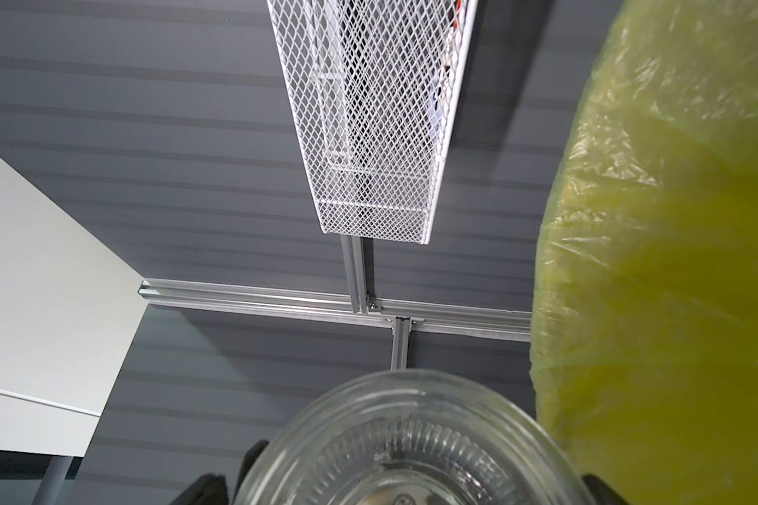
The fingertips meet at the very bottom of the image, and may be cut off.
Prompt: Measured only along the gripper's pointing direction, how far away from the fingertips is the yellow-green bag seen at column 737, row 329?
Response: 0.085 m.

Prompt: What's the lateral misalignment of the yellow-green bag relative to the jaws?
Response: Right 0.157 m.

